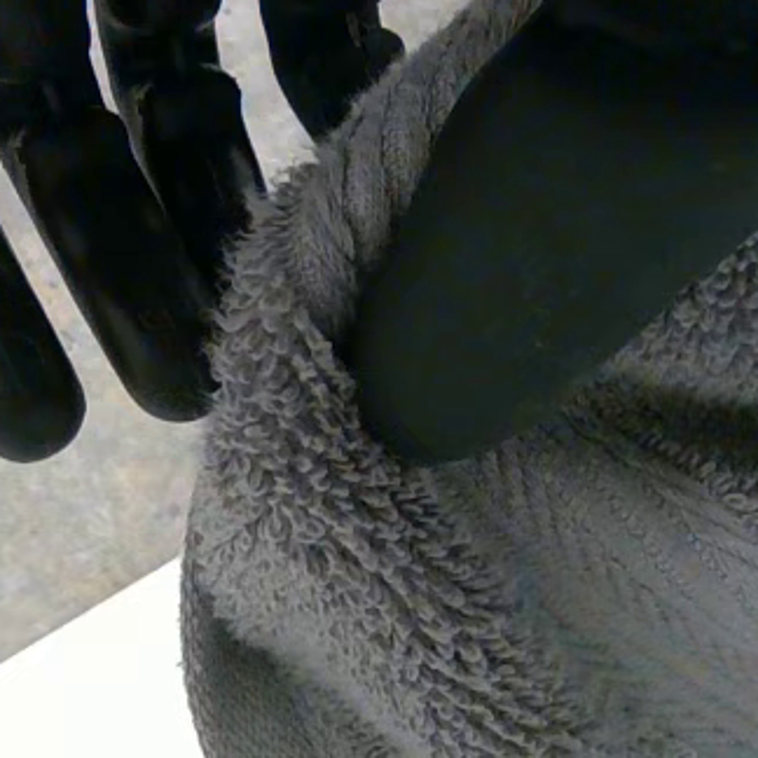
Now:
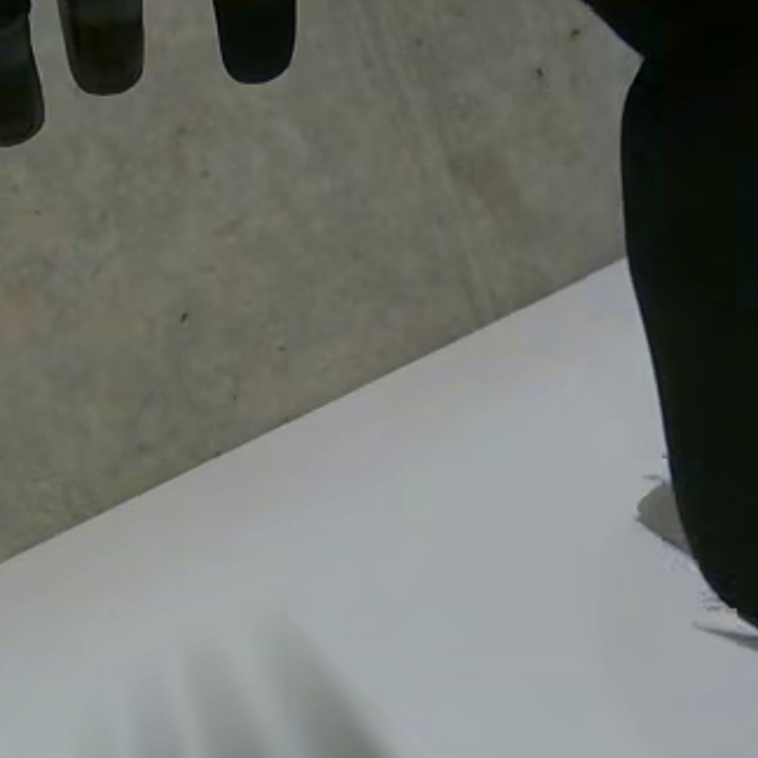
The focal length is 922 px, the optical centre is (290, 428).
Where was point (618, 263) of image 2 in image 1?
hidden
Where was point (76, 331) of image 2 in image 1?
[101, 401]
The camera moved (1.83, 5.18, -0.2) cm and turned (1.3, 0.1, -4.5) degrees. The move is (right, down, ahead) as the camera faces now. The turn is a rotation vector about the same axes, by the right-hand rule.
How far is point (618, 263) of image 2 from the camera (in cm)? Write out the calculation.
In image 1: hidden, so can't triangulate
Estimated depth ≈ 69.5 cm
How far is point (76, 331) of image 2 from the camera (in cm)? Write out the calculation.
In image 1: (101, 401)
Lens distortion: small
Without the rotation = (101, 401) rotated by (-1.3, -0.1, 4.5) degrees = (101, 407)
Parallax in y = 407 - 331 = 76 px
Pixels from centre = 407 - 428 = -21 px
Depth = (focal length · move down - pixels from centre · move ahead) / parallax = (922 · 5.18 - (-21) · (-0.2)) / 76 = (4775.96 - 4.2) / 76 = 4771.76 / 76 = 62.8 cm
